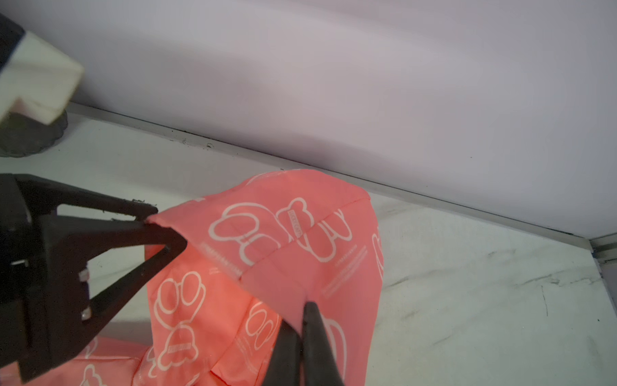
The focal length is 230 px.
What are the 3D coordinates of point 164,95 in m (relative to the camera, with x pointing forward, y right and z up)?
(0.312, -0.204, 0.127)

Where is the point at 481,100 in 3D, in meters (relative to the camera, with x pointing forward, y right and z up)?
(0.261, 0.192, 0.096)

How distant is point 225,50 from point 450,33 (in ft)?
0.737

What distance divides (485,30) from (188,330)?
1.167 feet

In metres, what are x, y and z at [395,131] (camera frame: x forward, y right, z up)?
(0.311, 0.115, 0.077)

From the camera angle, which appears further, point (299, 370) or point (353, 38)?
point (353, 38)

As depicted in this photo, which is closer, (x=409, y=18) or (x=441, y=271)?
(x=409, y=18)

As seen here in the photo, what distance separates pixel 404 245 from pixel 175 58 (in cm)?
37.3

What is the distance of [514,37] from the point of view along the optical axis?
20.7cm

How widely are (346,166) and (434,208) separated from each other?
0.152 metres

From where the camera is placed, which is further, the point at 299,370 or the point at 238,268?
the point at 238,268

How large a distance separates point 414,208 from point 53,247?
388 mm

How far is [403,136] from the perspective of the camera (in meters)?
0.316

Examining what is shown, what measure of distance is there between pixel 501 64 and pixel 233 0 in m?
0.262

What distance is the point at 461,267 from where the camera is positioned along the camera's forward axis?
0.335m

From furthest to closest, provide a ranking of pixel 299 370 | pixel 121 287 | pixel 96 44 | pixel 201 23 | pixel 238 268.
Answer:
pixel 96 44 → pixel 201 23 → pixel 121 287 → pixel 238 268 → pixel 299 370

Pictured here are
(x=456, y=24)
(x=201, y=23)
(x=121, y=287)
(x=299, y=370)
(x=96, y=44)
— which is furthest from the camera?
(x=96, y=44)

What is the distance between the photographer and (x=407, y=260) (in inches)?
12.82

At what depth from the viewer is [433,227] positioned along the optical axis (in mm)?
357

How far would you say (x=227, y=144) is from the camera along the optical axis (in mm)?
365

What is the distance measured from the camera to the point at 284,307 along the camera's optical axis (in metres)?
0.087

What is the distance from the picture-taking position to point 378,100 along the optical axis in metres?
0.276

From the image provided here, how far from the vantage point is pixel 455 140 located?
12.22 inches
